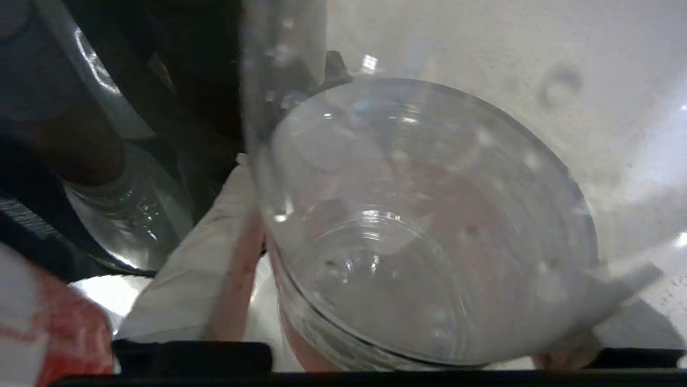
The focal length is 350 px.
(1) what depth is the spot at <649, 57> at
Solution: Approx. 0.304 meters.
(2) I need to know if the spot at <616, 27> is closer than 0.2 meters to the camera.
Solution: No.
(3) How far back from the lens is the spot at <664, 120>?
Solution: Approx. 0.263 meters.
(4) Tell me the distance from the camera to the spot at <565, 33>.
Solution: Approx. 0.309 meters.
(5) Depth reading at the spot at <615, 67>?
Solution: Approx. 0.291 meters.
